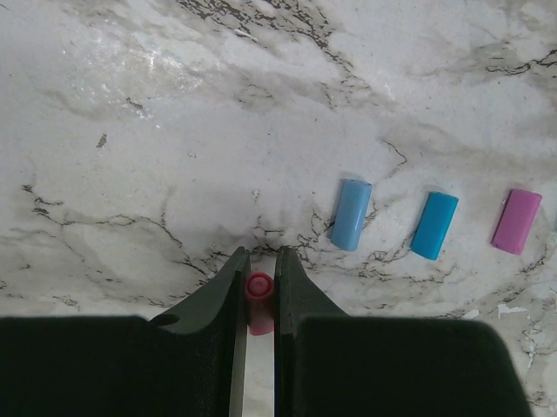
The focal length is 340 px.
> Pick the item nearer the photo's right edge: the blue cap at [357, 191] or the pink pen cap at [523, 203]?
the pink pen cap
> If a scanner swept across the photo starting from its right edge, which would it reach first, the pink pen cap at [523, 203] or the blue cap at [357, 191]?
the pink pen cap
